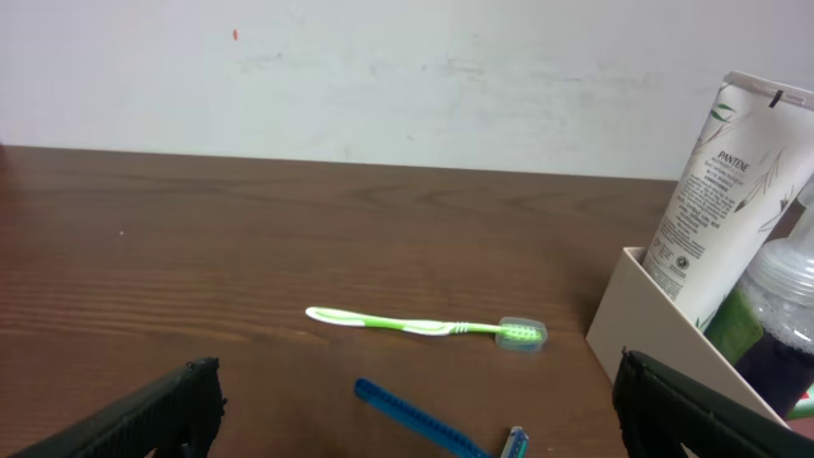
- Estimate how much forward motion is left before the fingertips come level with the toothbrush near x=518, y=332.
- 7.0 inches.
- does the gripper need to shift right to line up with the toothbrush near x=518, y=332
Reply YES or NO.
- YES.
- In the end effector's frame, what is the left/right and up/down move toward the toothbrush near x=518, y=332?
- 3.3 inches right / 5.3 inches down.
